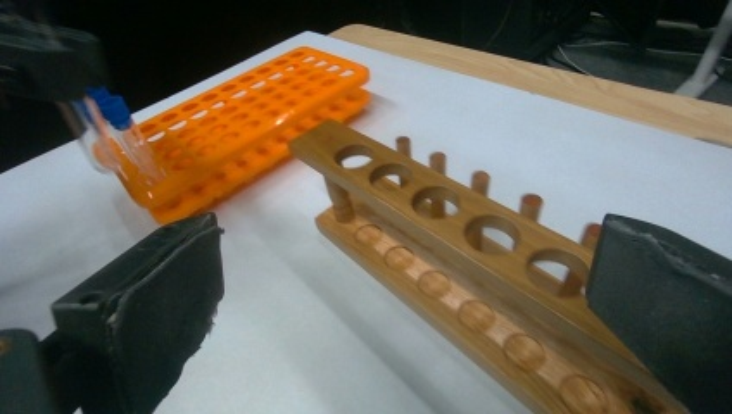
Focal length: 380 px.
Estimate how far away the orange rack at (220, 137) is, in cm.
34.0
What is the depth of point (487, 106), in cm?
37.8
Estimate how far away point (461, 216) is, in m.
0.167
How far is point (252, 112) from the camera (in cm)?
34.7
